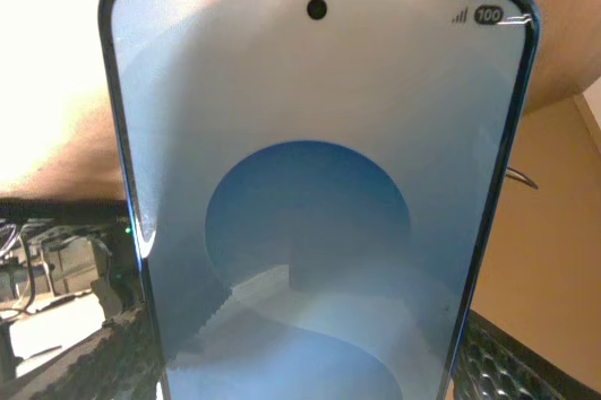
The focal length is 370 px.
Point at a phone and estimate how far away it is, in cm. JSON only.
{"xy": [318, 107], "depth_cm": 6.9}
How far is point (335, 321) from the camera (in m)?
0.085
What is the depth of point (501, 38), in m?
0.064
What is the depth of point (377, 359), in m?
0.090
